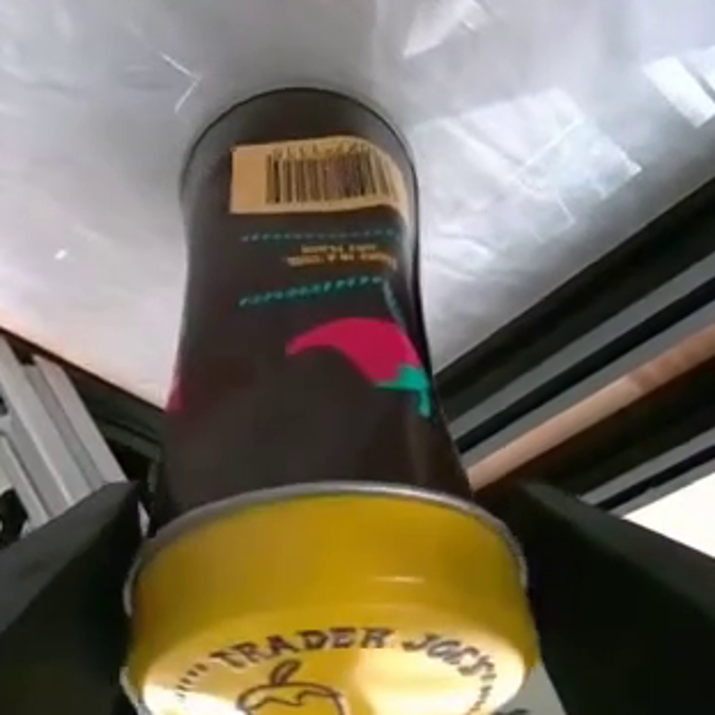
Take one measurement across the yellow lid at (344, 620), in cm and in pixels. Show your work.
True size ≈ 4.5 cm
Edge pixels: (134, 620), (529, 620)
Apparent size = 529 - 134 = 395 px
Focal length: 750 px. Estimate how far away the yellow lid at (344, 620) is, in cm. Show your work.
Depth = focal length × true size / apparent size = 750 × 4.5 / 395 = 8.5 cm
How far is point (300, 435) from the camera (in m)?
0.089
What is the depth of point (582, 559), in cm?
8.5
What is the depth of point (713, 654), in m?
0.065
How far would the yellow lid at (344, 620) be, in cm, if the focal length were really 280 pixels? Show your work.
Depth = focal length × true size / apparent size = 280 × 4.5 / 395 = 3.2 cm
